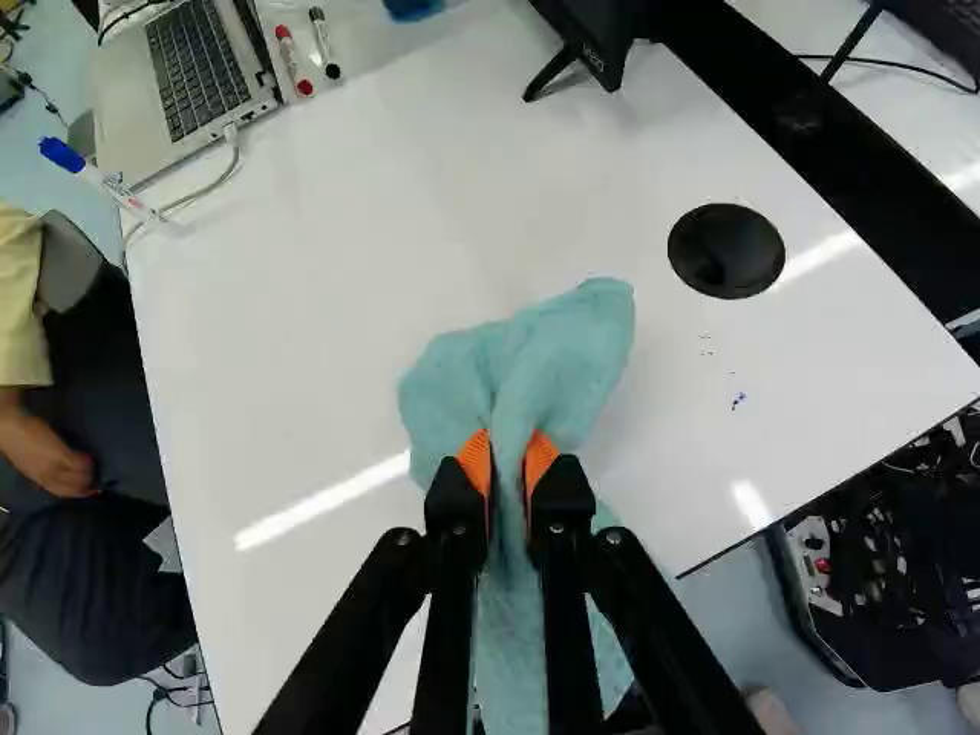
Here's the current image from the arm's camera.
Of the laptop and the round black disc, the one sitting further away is the laptop.
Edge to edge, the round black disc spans 90 mm.
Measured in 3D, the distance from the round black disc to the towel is 227 mm.
